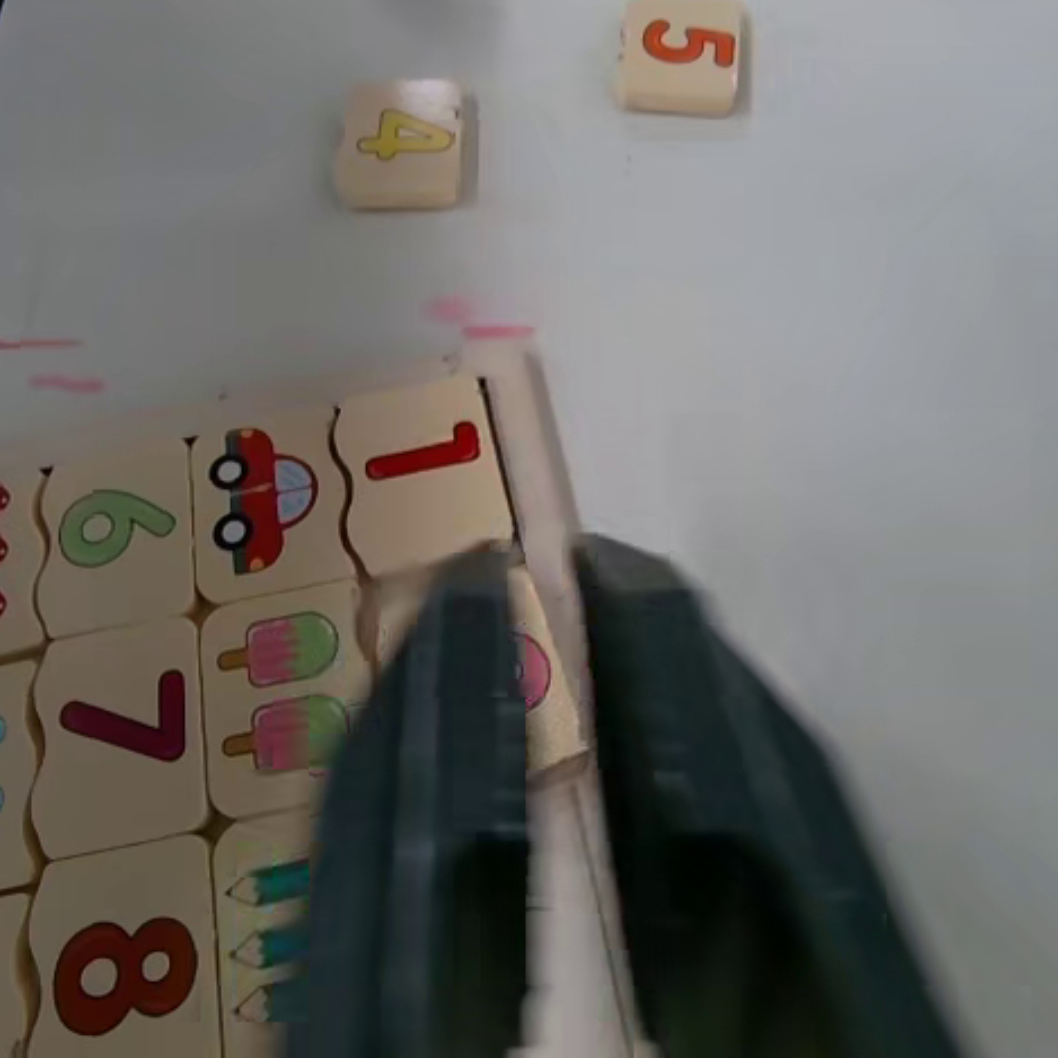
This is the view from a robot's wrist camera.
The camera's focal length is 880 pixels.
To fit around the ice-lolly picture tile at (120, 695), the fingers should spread 27 mm.
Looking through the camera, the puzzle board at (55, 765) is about 140 mm away.
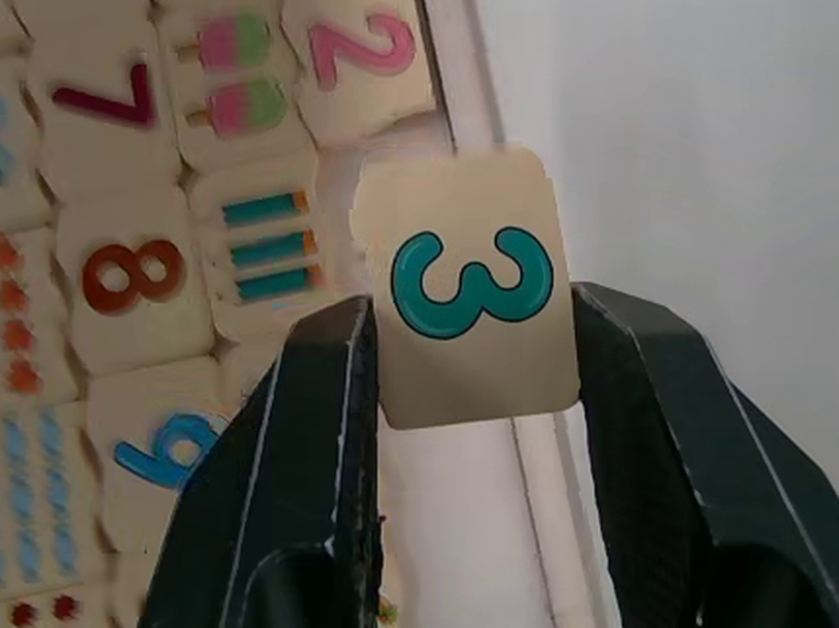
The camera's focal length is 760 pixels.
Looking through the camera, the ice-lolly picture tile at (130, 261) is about 153 mm away.
